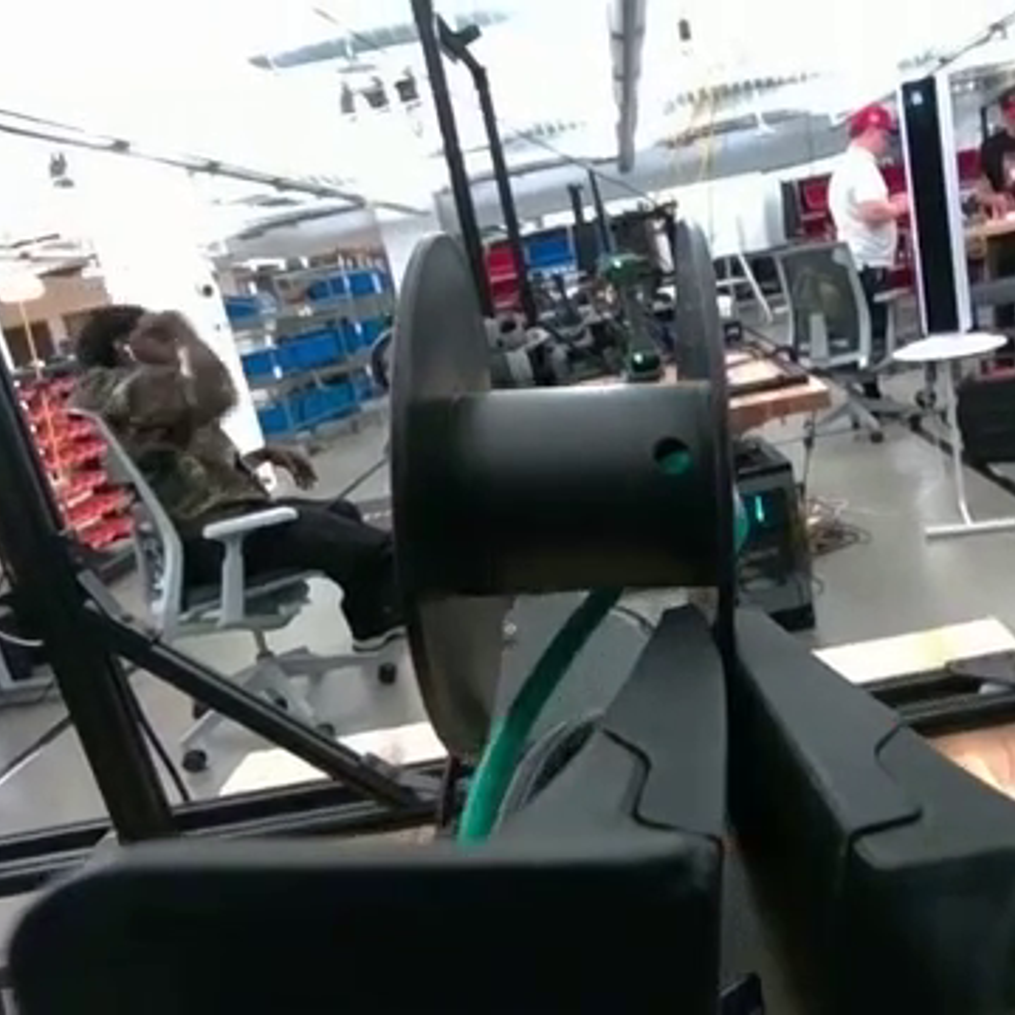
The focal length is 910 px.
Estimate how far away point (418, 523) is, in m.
0.110
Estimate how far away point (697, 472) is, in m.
0.113
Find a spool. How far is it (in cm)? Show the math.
Pixel: (559, 480)
Opposite edges: (392, 498), (728, 486)
Size in the image = sqrt((728 - 392)^2 + (498 - 486)^2) = 336 px
Actual size ≈ 4.0 cm
Depth = focal length * actual size / size in the image = 910 * 4.0 / 336 = 10.8 cm
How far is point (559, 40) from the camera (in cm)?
494.4
